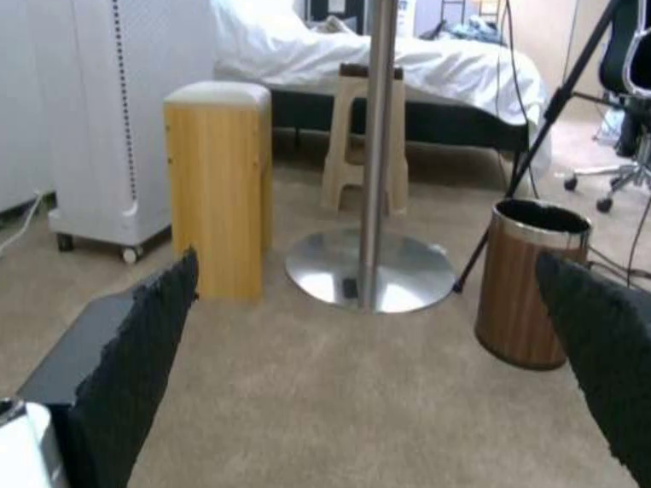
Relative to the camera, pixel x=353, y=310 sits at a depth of 1119 mm.
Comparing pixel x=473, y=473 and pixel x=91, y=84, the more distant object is pixel x=91, y=84.
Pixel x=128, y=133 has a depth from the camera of 1216 mm.
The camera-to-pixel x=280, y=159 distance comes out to 2584 mm.
